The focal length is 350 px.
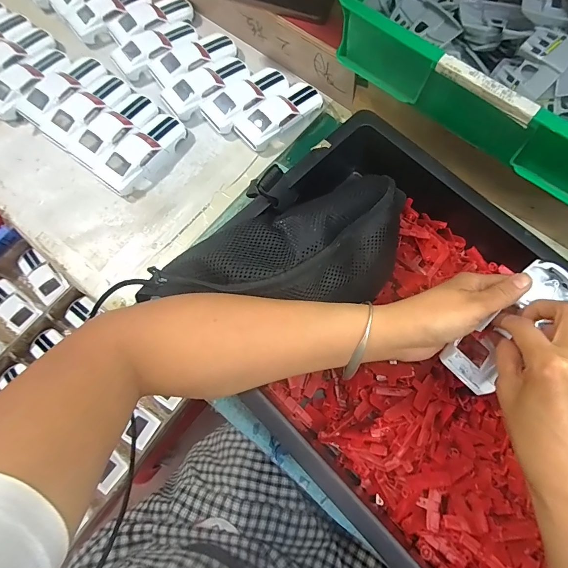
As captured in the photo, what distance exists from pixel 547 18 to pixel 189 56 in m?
0.43

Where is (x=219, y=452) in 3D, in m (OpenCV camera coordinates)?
(-0.086, 0.227, 0.500)

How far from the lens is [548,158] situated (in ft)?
1.05

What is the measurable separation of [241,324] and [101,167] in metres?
0.33

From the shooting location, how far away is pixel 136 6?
1.691ft

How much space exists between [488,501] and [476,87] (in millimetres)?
379

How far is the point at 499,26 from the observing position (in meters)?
0.30

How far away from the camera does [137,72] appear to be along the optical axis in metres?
0.50

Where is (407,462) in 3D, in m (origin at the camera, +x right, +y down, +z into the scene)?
(0.123, 0.174, 0.352)

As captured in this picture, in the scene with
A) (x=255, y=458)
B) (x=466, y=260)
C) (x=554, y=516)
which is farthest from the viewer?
(x=255, y=458)

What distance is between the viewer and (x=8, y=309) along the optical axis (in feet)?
2.19

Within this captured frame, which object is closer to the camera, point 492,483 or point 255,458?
point 492,483

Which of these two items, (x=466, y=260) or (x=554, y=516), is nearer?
(x=554, y=516)

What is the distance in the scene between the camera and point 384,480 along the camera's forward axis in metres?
0.35

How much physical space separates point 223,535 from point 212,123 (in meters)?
0.51

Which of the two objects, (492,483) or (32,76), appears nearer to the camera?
(492,483)

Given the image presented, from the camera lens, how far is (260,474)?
1.481 ft

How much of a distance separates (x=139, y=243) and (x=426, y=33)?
40.2 cm

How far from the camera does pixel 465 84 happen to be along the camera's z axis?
0.30 m

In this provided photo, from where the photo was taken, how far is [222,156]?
1.595 ft

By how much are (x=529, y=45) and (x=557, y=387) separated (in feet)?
0.97

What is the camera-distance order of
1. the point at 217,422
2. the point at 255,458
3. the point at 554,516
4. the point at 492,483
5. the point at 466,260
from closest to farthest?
the point at 554,516 < the point at 492,483 < the point at 466,260 < the point at 255,458 < the point at 217,422

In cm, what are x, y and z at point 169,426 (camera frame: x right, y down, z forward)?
(-18.1, 22.6, 59.2)
